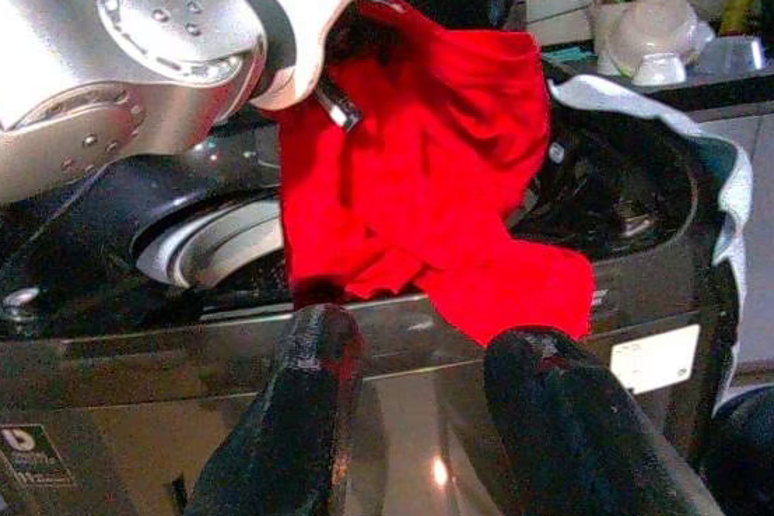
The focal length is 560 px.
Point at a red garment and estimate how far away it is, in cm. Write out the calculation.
Location: (399, 200)
Opposite edges: (420, 14), (443, 315)
Apparent span = √((443 - 420)² + (315 - 14)²) = 302 px
Real span ≈ 17.6 cm
Depth = focal length × real span / apparent span = 560 × 17.6 / 302 = 32.6 cm
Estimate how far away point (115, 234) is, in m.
0.552
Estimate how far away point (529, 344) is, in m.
0.090
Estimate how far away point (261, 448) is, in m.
0.064
